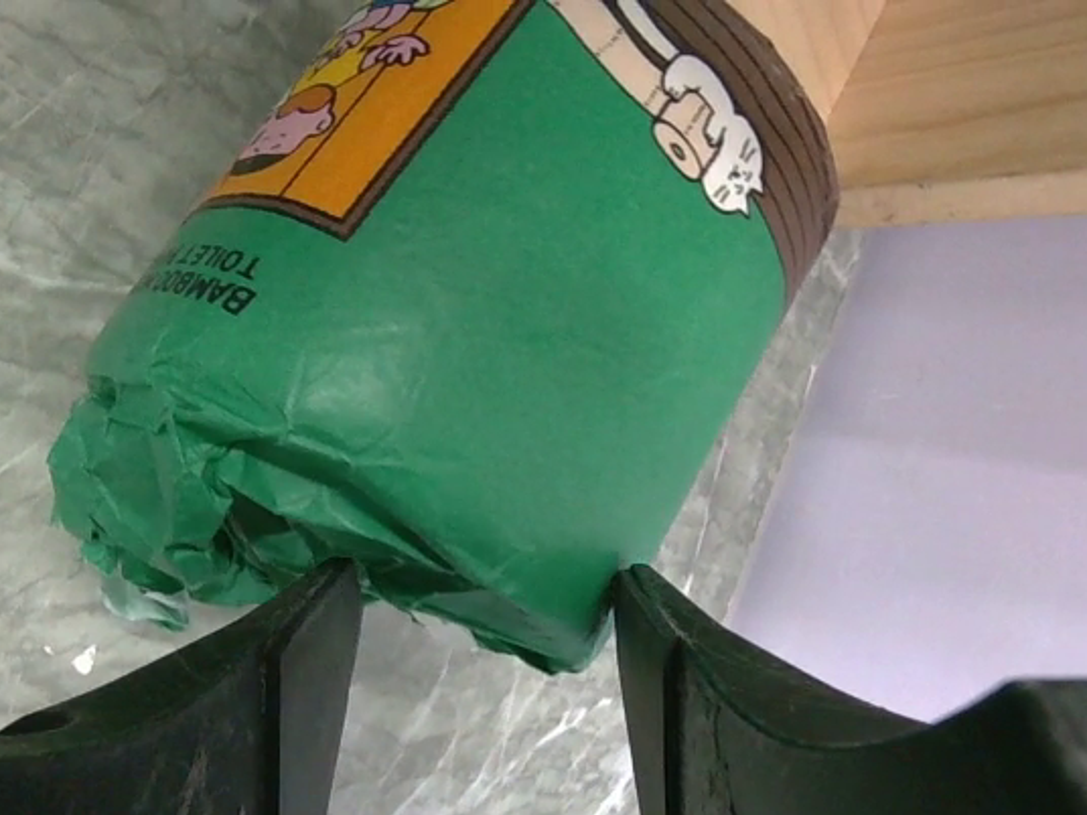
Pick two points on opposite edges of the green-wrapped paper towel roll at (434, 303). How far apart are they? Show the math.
Actual size ≈ 9.5 cm
Edge pixels: (216, 185), (705, 451)
Size in pixels = sqrt((705 - 216)^2 + (451 - 185)^2) = 557 px
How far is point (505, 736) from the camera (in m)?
0.276
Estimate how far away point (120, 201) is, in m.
0.166
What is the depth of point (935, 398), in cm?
41.0
